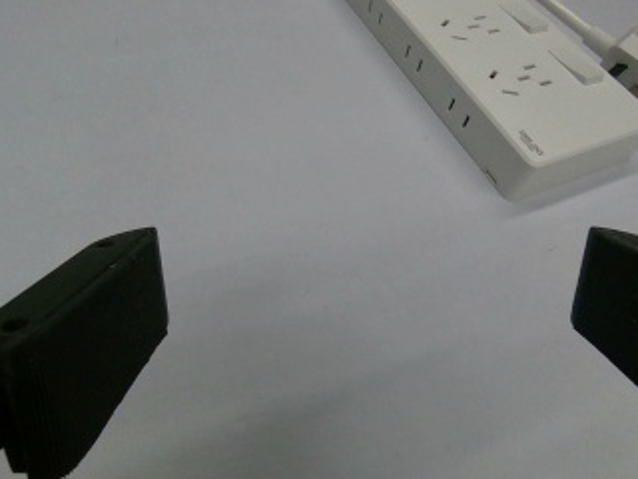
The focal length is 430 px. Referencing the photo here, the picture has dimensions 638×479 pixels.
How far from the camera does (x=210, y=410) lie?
142 mm

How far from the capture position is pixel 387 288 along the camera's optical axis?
16.9cm

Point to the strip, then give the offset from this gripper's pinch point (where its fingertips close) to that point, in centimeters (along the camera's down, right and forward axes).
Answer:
(505,84), offset (-8.2, 7.5, 9.2)

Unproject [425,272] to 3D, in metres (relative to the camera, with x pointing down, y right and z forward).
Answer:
(0.013, 0.043, 0.174)

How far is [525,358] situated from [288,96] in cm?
16.4

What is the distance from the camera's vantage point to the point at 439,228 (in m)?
0.186

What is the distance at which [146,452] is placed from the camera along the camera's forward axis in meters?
0.134

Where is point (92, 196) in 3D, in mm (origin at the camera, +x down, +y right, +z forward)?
(-18, -92, 181)

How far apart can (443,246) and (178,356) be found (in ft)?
0.367

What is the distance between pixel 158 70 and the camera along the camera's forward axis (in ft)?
0.739

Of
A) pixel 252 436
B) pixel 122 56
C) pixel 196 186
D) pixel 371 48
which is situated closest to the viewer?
pixel 252 436

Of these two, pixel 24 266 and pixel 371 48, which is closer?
pixel 24 266

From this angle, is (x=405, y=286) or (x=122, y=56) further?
(x=122, y=56)

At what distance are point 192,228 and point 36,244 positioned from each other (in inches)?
2.23

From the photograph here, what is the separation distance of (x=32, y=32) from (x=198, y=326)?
19.1cm

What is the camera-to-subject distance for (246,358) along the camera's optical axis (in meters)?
0.151

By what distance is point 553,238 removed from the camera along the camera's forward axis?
188 millimetres

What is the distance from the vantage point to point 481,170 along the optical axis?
0.206 meters
